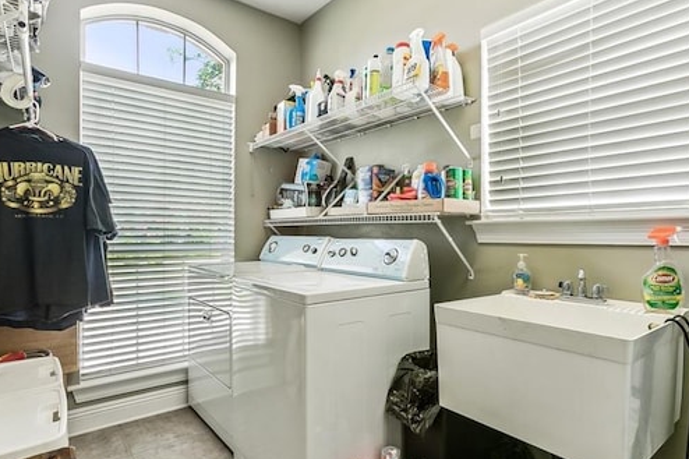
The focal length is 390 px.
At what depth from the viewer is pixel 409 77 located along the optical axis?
1855mm

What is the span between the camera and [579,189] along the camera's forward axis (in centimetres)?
159

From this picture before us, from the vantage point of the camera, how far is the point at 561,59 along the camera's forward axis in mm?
1638

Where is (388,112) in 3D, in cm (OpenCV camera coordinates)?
(25, -65, 219)

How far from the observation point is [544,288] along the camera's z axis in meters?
1.67

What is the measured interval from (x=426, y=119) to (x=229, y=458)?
2.16 m

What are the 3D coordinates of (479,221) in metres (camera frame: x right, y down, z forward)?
(0.65, -0.04, 1.88)

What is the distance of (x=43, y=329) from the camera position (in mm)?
1940

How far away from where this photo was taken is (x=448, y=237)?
186 cm

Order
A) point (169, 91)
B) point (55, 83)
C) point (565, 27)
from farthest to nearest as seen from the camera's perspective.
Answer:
point (169, 91)
point (55, 83)
point (565, 27)

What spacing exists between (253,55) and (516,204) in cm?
232

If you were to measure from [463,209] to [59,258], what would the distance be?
1.94 metres

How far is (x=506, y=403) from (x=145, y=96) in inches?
108

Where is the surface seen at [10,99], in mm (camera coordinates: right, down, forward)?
(-1349, -523, 1616)

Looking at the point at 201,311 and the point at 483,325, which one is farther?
the point at 201,311

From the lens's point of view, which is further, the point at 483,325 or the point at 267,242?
the point at 267,242

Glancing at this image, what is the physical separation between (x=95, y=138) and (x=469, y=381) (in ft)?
8.26

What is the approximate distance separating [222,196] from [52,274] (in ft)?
4.11

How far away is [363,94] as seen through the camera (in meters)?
2.17

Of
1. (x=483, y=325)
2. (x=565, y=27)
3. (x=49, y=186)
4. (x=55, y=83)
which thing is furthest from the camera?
(x=55, y=83)

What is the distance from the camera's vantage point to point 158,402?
8.62 ft

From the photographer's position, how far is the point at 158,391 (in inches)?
104

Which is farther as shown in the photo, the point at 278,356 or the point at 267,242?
the point at 267,242
